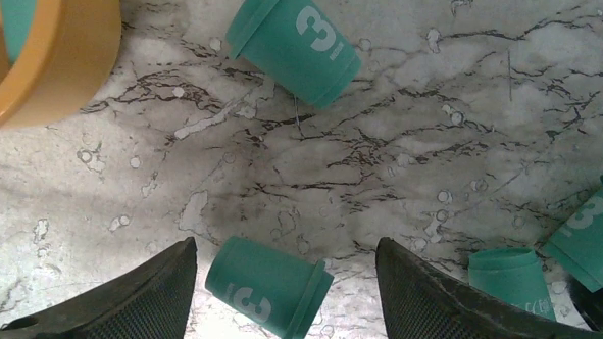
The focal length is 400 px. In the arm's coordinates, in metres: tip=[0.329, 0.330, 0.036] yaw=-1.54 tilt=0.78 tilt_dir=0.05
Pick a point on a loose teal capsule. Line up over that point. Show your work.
Loose teal capsule: at (269, 290)
Going straight down, the gripper lands at: (276, 250)
Offset right in the image ~ -0.001 m
Offset up in the image ~ -0.013 m
Image right, in the arm's axes = (cos(yaw), sin(yaw)) = (cos(-1.54), sin(-1.54)) = (0.031, -1.000)
Image up, in the arm's axes = (-sin(yaw), cos(yaw)) = (1.000, 0.031)
Move = offset right * image right + offset up * image up = -0.001 * (0.031, -1.000) + (-0.013) * (1.000, 0.031) = (-0.013, 0.001) m
New position = tip + move = (0.329, 0.330) + (-0.013, 0.001) = (0.316, 0.331) m
Distance to move = sqrt((-0.013)**2 + 0.001**2) = 0.013 m
Lined up already (within 0.02 m)? 0.013 < 0.02, so yes
